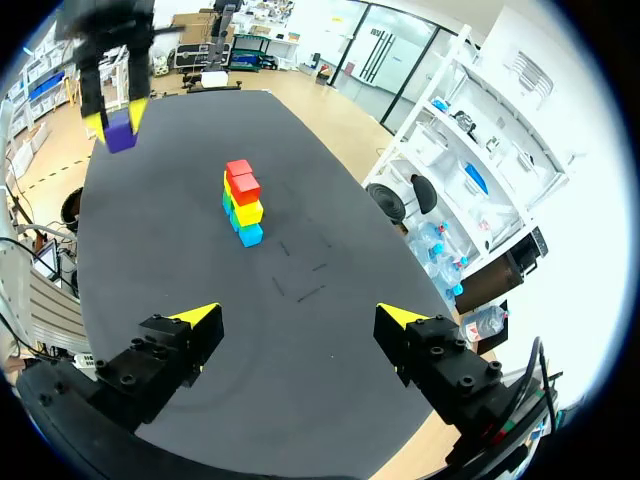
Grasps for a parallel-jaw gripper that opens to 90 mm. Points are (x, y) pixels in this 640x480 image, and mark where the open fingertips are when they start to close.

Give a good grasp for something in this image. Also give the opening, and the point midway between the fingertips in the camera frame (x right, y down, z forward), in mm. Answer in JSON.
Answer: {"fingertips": [[221, 201], [260, 184]], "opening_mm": 69, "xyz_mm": [-92, -59, 291]}

